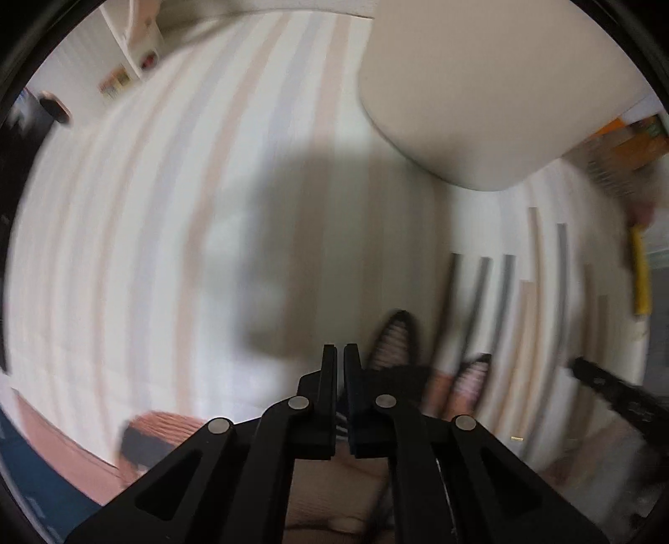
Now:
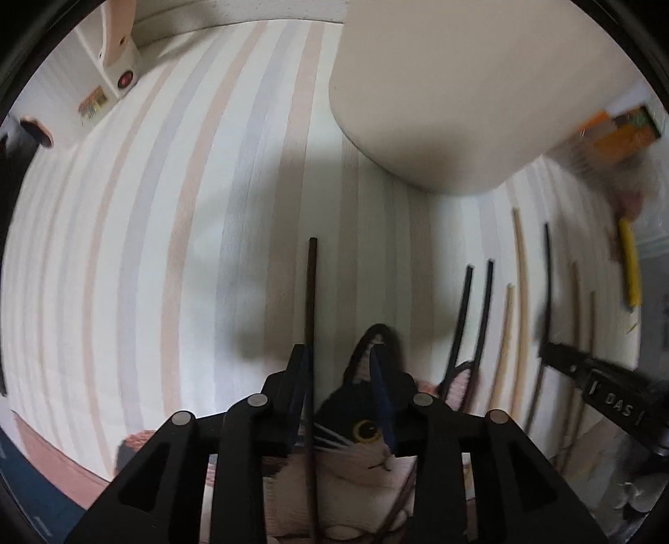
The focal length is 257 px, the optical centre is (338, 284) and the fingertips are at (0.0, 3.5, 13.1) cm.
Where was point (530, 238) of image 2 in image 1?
[546, 237]
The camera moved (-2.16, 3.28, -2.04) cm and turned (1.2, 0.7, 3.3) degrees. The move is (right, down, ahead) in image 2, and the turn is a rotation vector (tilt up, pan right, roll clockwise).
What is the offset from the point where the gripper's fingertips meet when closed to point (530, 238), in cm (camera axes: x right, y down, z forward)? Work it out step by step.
Same point in image 1: (546, 237)
Lens distortion: too large to triangulate
Depth ≈ 17.8 cm
Right of the camera ≈ 17.0 cm
Down from the camera ≈ -4.1 cm
From the fingertips = (right, down, depth) − fingertips = (17.0, -4.1, 17.8) − (0.0, 3.5, 13.1) = (17.0, -7.6, 4.7) cm
Would the fingertips close on that exact spot? no
